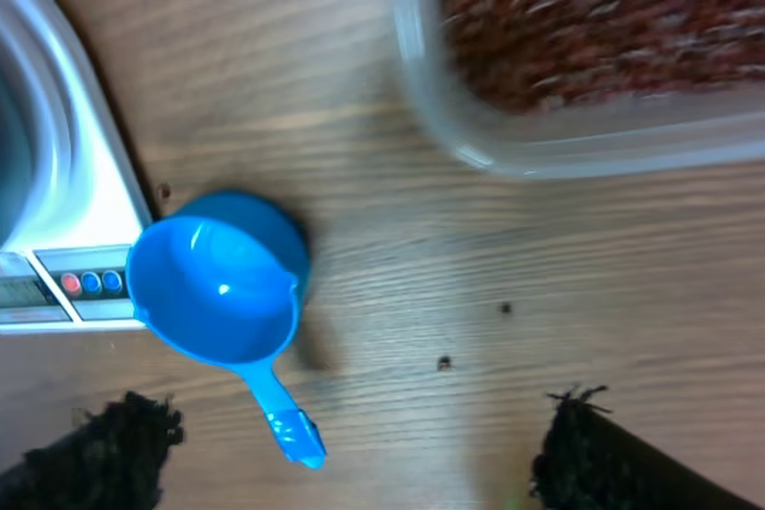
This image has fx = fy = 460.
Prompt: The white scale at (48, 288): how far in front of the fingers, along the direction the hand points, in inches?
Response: 6.6 inches

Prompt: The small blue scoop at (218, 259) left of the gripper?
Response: yes

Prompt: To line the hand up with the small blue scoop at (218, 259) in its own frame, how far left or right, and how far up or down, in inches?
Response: left: 3.3 inches, down: 1.7 inches

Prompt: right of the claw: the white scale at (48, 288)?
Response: no

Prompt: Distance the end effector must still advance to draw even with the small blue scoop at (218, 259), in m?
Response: 0.167 metres

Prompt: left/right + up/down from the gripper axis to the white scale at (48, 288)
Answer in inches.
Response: left: 7.5 inches, down: 2.5 inches

